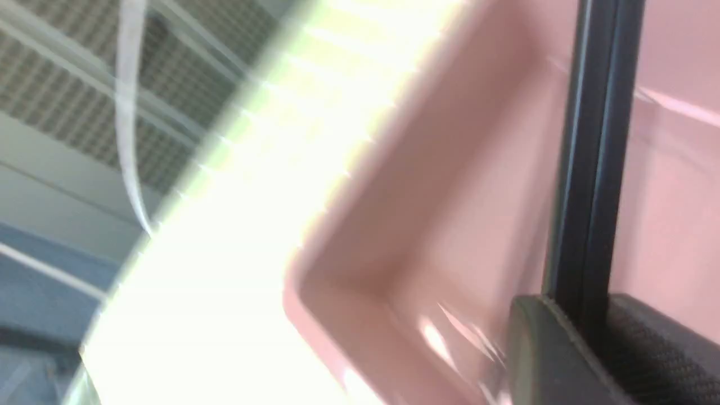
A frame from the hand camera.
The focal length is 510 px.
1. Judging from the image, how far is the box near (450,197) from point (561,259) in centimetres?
24.9
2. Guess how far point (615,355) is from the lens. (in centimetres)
11.0
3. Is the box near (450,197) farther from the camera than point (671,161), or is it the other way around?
box near (450,197)
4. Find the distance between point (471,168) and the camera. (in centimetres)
36.1
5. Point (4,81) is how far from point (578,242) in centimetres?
63.4
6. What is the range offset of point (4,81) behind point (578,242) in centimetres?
44.0
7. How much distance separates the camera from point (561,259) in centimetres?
11.3
